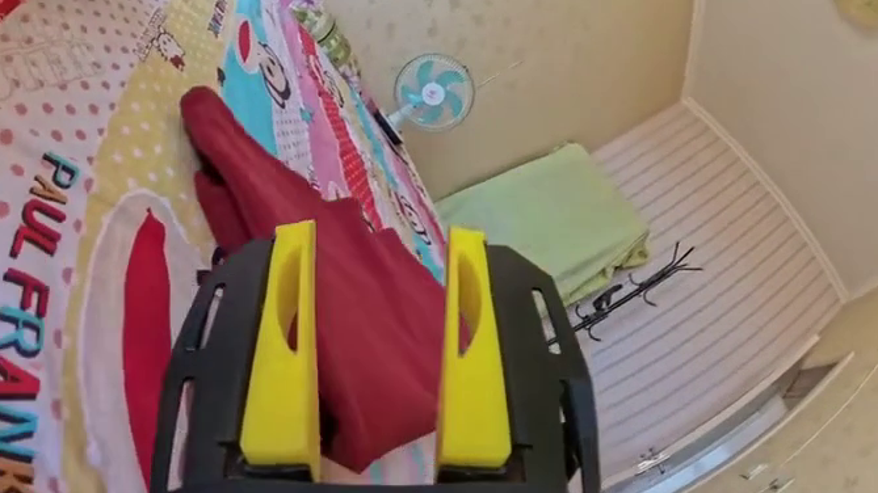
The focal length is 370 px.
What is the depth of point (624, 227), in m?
2.522
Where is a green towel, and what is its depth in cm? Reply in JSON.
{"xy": [562, 211], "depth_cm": 271.0}
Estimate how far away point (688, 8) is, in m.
2.106
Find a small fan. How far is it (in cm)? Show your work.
Pixel: (435, 93)
Endpoints: (395, 92), (474, 92)
Size in pixels = 474 − 395 = 79 px
Actual size ≈ 42.3 cm
Distance = focal length × actual size ÷ size in pixels = 370 × 42.3 ÷ 79 = 198.1 cm
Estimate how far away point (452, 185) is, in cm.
299.4
